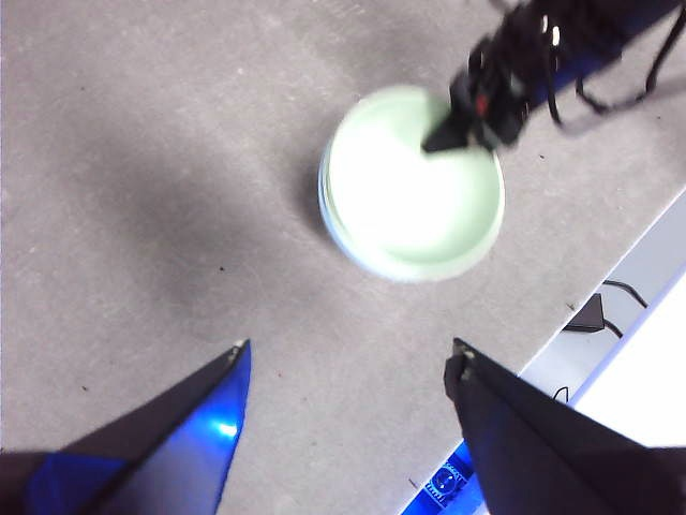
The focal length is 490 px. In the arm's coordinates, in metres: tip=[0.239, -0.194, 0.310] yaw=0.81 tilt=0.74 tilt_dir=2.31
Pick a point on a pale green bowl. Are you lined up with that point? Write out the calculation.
Pale green bowl: at (415, 215)
Going straight down, the gripper lands at: (331, 424)
Gap right in the image ≈ 0.071 m
Gap up in the image ≈ 0.169 m
Image right, in the arm's axes = (cos(yaw), sin(yaw)) = (cos(0.81), sin(0.81)) = (0.689, 0.724)
Image up, in the arm's axes = (-sin(yaw), cos(yaw)) = (-0.724, 0.689)
Move = gap right × image right + gap up × image up = 0.071 × (0.689, 0.724) + 0.169 × (-0.724, 0.689) = (-0.073, 0.168) m
Goal = tip + move = (0.239, -0.194) + (-0.073, 0.168) = (0.166, -0.026) m
Length of the move = √((-0.073)² + 0.168²) = 0.183 m
Lined up (within 0.02 m)? 0.183 ≥ 0.02, so no
